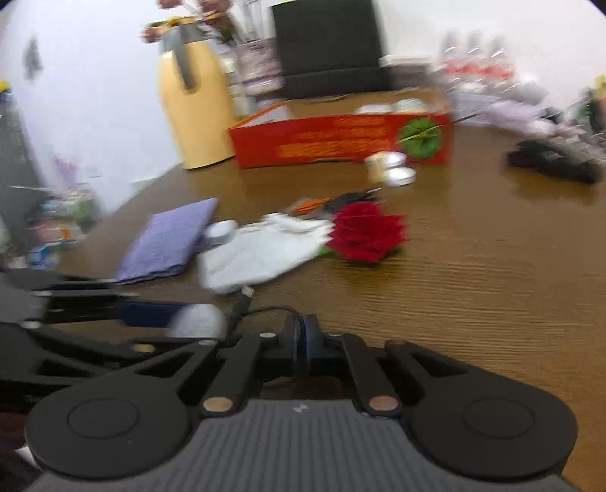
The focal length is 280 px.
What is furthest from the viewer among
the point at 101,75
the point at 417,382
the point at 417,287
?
the point at 101,75

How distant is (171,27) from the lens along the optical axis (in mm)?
342

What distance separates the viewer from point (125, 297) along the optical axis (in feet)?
0.52

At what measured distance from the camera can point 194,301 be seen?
0.22 meters

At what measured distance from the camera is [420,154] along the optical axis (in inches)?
12.85

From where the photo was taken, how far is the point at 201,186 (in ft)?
1.39

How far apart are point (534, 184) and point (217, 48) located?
29.79 inches

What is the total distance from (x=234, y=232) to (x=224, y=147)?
0.986 ft

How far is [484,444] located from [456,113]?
62.6 centimetres

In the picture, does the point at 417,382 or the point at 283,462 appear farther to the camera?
the point at 417,382

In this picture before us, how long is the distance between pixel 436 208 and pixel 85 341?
28.9 cm

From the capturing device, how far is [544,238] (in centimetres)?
18.5

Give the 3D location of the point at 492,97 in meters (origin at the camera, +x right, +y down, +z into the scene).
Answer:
(0.394, -0.327, 0.426)

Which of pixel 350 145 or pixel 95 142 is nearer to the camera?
pixel 350 145

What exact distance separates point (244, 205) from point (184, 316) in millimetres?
191

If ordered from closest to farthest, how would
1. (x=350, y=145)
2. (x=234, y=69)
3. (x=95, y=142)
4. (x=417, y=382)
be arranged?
(x=417, y=382) → (x=350, y=145) → (x=234, y=69) → (x=95, y=142)

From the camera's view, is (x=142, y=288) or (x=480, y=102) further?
(x=480, y=102)

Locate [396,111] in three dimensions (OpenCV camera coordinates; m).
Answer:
(0.164, -0.253, 0.436)

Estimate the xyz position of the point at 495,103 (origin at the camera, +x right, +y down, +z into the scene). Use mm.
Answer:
(394, -309, 419)

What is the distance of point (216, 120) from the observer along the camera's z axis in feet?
1.51

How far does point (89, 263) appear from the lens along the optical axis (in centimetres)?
31.2

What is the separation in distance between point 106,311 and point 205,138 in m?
0.41

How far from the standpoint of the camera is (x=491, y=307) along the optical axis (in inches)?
6.04
